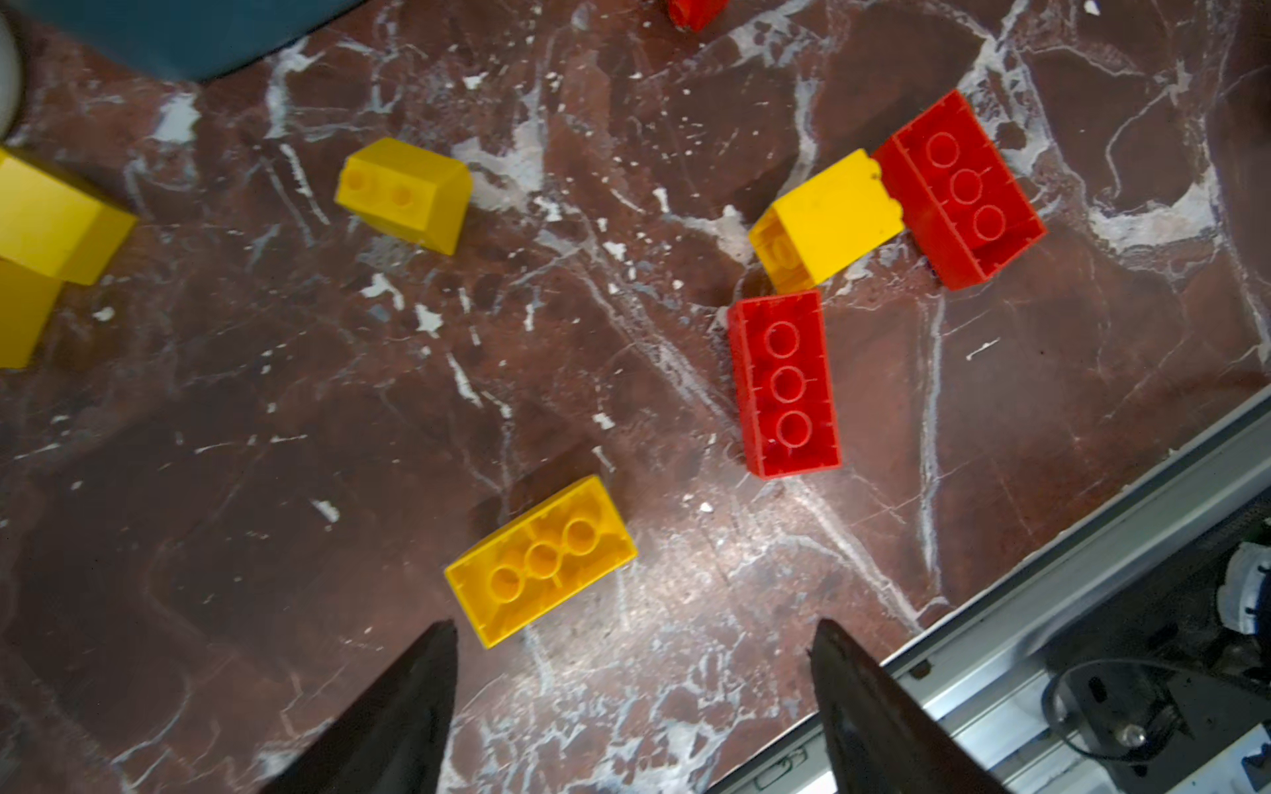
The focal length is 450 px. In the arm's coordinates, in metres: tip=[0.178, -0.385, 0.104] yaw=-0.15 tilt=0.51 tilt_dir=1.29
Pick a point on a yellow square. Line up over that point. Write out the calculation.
Yellow square: at (825, 220)
Spot straight below the gripper: (618, 547)
Error right in the picture ≈ 0.075 m
Error up in the picture ≈ 0.111 m
Picture right, in the arm's axes = (cos(yaw), sin(yaw)) = (cos(-0.15), sin(-0.15)) = (0.989, -0.149)
Picture up, in the arm's axes = (-sin(yaw), cos(yaw)) = (0.149, 0.989)
Move = error right * picture right + error up * picture up = 0.075 * (0.989, -0.149) + 0.111 * (0.149, 0.989) = (0.091, 0.099) m
Goal = tip + move = (0.178, -0.385) + (0.091, 0.099) = (0.269, -0.286) m
Length of the move = sqrt(0.091^2 + 0.099^2) = 0.134 m
Already lined up (within 0.02 m)? 0.134 >= 0.02, so no
